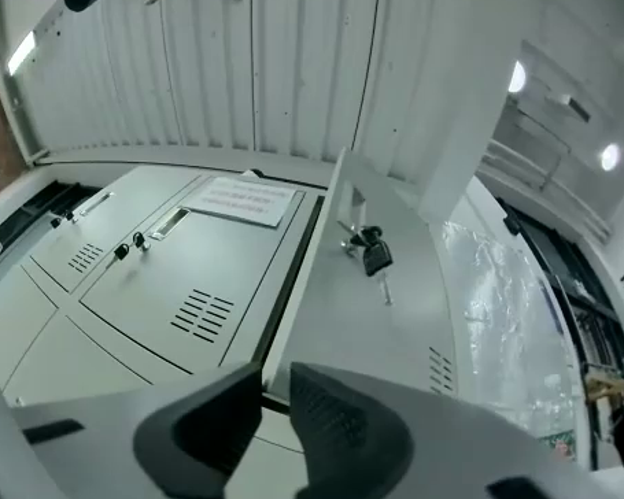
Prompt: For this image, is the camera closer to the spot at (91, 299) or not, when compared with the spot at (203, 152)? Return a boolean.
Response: True

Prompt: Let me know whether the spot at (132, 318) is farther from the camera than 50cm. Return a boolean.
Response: False

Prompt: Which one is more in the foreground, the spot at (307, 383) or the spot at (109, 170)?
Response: The spot at (307, 383)

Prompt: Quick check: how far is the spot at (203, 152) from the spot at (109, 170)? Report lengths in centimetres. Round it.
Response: ~129cm

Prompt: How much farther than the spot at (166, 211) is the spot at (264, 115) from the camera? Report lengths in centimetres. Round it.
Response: ~96cm

